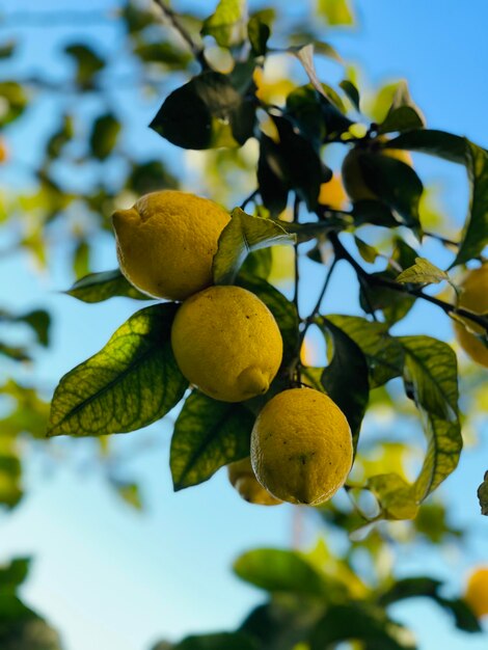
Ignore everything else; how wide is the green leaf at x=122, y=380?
about 5.4 centimetres

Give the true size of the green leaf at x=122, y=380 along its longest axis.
about 11.1 centimetres

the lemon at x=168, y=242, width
about 6.7 centimetres

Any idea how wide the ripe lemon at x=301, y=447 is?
about 5.8 centimetres

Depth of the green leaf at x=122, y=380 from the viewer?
about 74.8 centimetres

